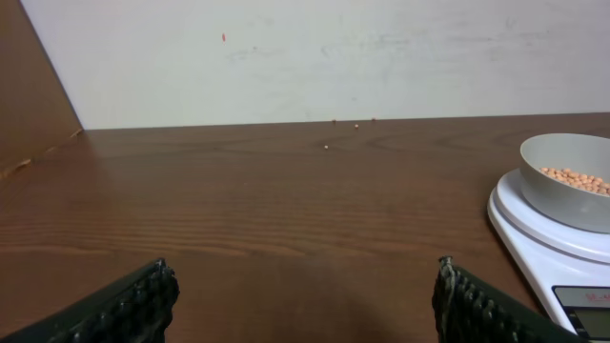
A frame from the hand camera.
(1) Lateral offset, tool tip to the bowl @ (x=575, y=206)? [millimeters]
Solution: Looks like 225 mm right.
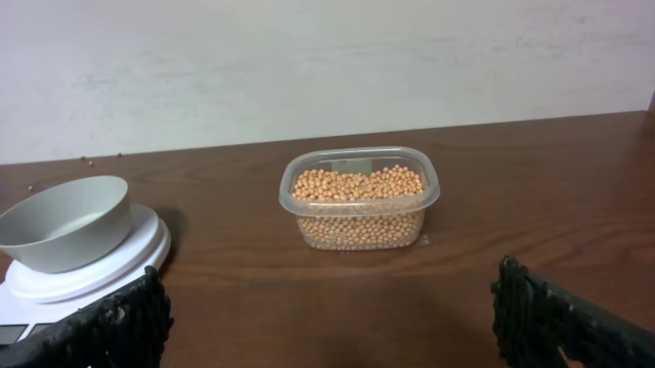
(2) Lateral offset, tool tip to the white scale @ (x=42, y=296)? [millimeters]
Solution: Looks like 250 mm left.
